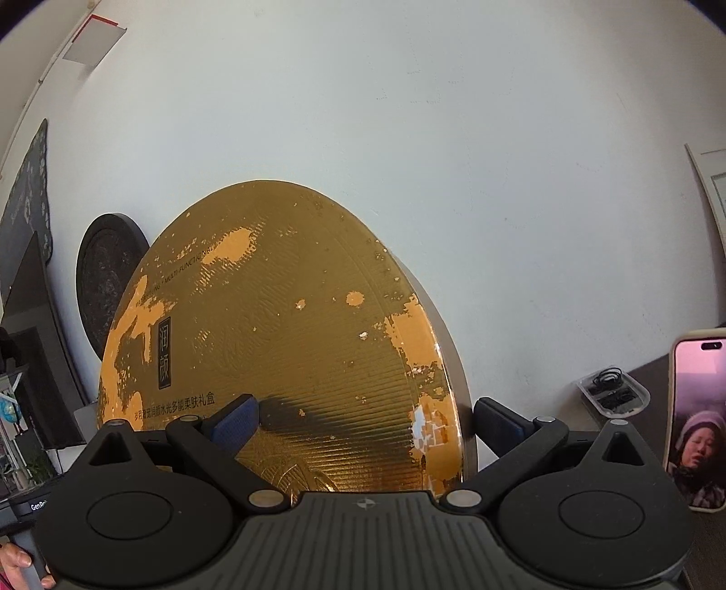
the spot at pixel x=413, y=143 distance from lens: 43.0 cm
distance camera to the spot at pixel x=509, y=239: 42.3 cm
farther of the spot at pixel x=580, y=562 and the spot at pixel x=431, y=35: The spot at pixel x=431, y=35
the spot at pixel x=419, y=160 distance from lens: 43.4 cm
distance camera to the spot at pixel x=375, y=149: 44.6 cm
camera depth of the spot at pixel x=107, y=267: 56.7 cm
distance from the spot at pixel x=509, y=239 to the spot at pixel x=431, y=35: 34.2 cm
